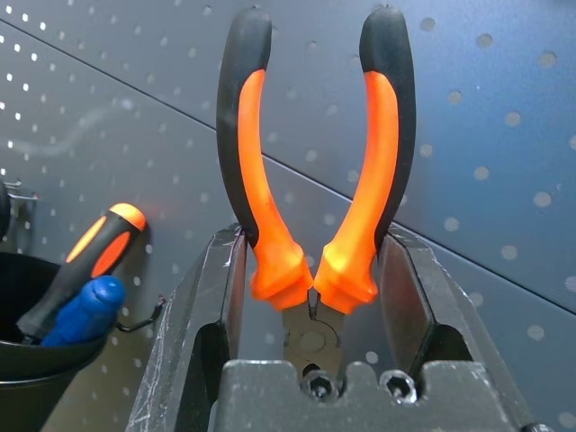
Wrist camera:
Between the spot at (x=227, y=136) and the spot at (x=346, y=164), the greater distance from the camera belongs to the spot at (x=346, y=164).
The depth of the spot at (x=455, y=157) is 15 cm.
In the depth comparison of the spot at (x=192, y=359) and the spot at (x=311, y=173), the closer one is the spot at (x=192, y=359).
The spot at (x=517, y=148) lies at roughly 14 cm from the camera.
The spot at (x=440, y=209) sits 16 cm from the camera.
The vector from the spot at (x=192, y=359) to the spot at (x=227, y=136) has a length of 7 cm.
